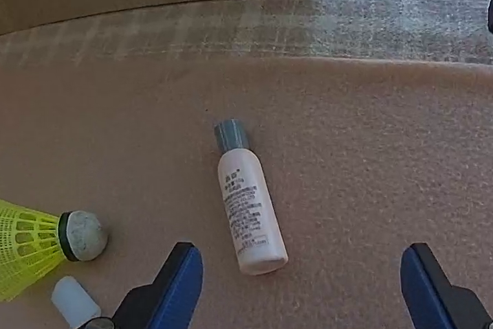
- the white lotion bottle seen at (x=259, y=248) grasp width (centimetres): 2.0
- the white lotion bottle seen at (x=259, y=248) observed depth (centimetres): 15.7
